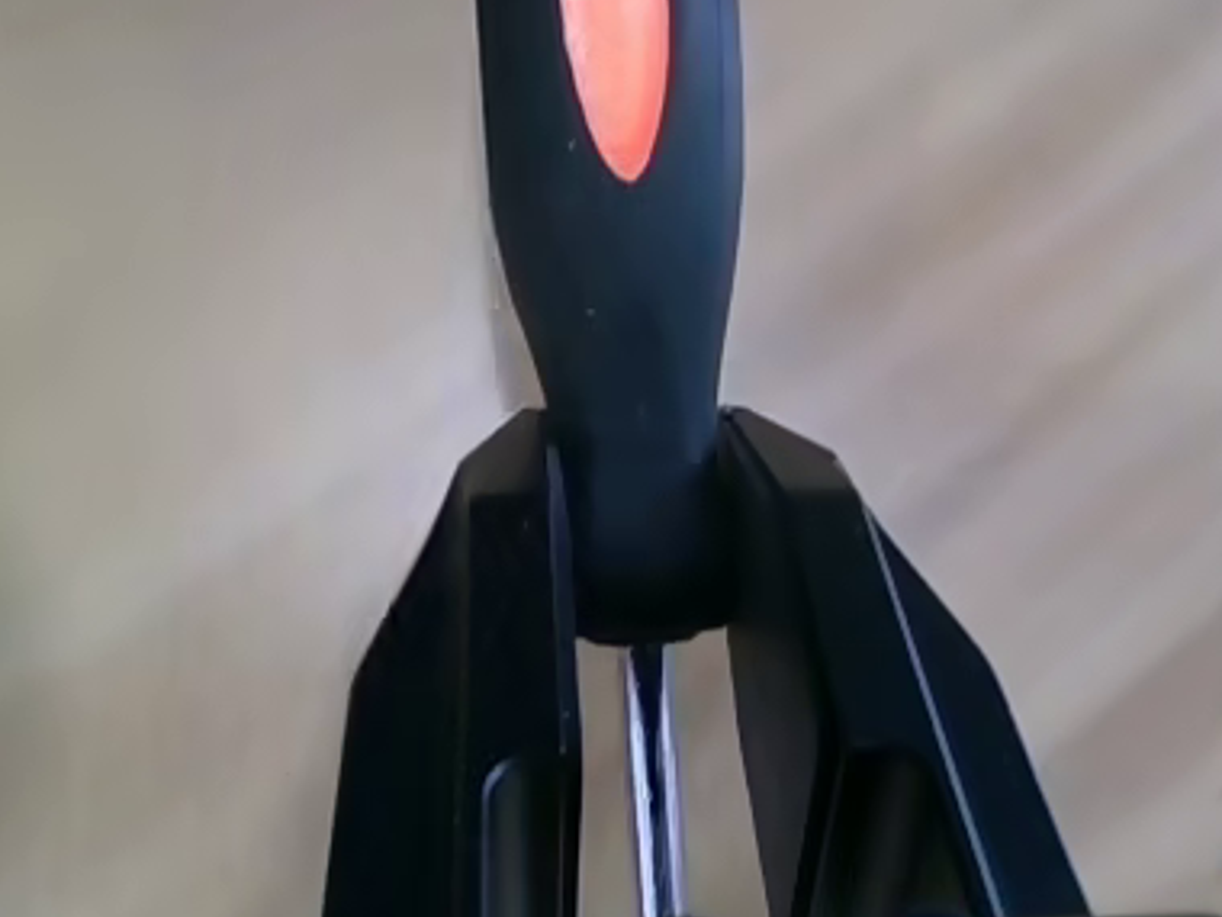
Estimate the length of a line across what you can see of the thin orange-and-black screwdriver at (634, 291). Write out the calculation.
True span: about 2.1 cm
Opposite edges: (512, 298), (730, 286)
Span in the image = sqrt((730 - 512)^2 + (298 - 286)^2) = 218 px
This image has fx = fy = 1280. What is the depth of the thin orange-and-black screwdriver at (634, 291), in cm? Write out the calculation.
Distance from the camera = focal length * true span / span in the image = 1280 * 2.1 / 218 = 12.3 cm
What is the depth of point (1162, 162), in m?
0.158
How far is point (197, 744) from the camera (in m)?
0.152
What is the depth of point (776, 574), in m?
0.102
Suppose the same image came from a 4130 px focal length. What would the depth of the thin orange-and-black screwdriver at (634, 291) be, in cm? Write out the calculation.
Distance from the camera = focal length * true span / span in the image = 4130 * 2.1 / 218 = 39.8 cm
